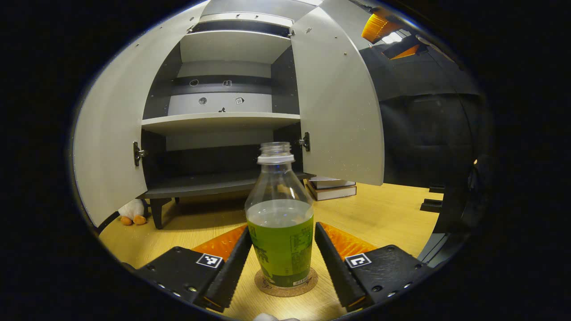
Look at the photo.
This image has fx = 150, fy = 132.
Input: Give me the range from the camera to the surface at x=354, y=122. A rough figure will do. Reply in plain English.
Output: The distance from the camera to the surface at x=354, y=122 comes out to 26 centimetres.
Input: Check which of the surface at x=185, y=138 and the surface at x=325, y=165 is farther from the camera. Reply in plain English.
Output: Seen from the camera, of the surface at x=185, y=138 and the surface at x=325, y=165 the further one is the surface at x=185, y=138.
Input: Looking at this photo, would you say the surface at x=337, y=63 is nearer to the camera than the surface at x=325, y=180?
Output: yep
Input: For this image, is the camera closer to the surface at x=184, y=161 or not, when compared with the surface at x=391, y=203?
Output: nope
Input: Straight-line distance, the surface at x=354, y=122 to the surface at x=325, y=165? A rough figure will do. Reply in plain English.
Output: Straight-line distance, the surface at x=354, y=122 to the surface at x=325, y=165: 14 centimetres.
